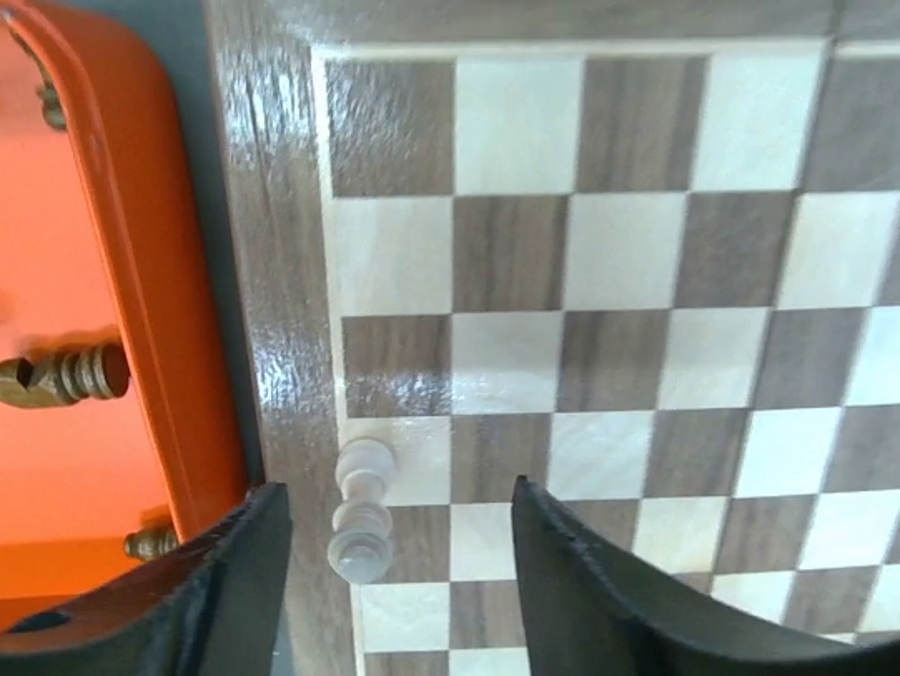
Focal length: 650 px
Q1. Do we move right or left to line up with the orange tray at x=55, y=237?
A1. left

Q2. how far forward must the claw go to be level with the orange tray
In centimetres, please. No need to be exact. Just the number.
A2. 7

